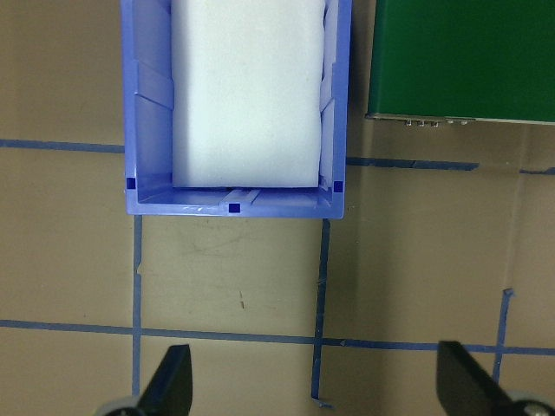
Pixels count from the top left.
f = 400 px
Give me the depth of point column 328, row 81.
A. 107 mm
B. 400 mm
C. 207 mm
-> B.
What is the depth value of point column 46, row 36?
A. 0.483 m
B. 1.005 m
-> A.
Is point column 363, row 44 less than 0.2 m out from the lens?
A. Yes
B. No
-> B.
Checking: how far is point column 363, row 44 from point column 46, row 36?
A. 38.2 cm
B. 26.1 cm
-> A.
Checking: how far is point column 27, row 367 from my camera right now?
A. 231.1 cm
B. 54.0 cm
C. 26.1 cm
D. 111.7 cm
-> B.
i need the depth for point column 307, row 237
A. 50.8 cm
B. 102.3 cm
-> A.
